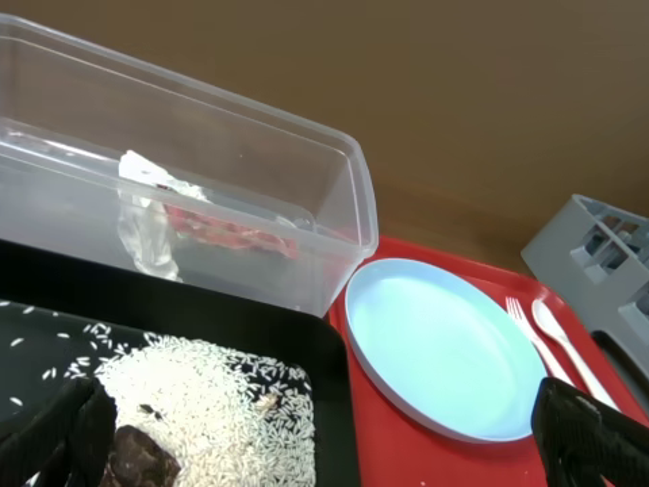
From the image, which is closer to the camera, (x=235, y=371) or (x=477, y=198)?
(x=235, y=371)

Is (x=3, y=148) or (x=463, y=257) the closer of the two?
(x=3, y=148)

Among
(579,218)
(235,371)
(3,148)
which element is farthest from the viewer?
(579,218)

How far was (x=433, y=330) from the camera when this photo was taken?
1.292ft

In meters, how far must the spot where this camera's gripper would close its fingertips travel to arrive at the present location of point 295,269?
0.183

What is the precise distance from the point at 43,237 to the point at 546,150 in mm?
634

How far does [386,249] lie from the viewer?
18.15 inches

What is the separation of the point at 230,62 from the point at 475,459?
497 mm

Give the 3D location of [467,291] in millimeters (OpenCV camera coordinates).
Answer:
(143, 48, 438)

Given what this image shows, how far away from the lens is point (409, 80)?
568 mm

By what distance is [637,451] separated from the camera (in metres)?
0.064

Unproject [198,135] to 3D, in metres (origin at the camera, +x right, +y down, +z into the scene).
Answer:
(-0.117, -0.099, 0.406)

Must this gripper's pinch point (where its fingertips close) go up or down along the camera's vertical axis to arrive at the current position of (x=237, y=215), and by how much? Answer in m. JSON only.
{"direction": "up", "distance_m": 0.050}

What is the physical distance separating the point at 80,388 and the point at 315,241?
0.600 ft

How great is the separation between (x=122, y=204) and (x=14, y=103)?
0.227 meters

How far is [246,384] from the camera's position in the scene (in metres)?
0.282

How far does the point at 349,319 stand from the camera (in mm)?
343

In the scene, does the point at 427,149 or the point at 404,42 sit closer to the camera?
the point at 404,42

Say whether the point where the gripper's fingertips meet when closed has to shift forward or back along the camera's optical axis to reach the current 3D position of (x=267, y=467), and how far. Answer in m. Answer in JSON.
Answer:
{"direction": "forward", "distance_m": 0.149}

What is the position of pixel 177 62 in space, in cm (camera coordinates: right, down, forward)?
(-18.1, -22.3, 54.0)

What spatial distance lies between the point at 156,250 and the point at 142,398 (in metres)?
0.086

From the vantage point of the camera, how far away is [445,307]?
1.393 feet

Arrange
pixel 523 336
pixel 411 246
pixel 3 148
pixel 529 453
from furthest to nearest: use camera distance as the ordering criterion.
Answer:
pixel 411 246 → pixel 523 336 → pixel 529 453 → pixel 3 148

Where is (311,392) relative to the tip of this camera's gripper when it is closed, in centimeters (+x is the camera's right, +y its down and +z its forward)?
(-0.8, 6.7, 20.1)

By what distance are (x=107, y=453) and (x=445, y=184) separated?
627 millimetres

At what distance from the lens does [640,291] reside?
0.437 metres

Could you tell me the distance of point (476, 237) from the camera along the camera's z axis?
0.594 metres
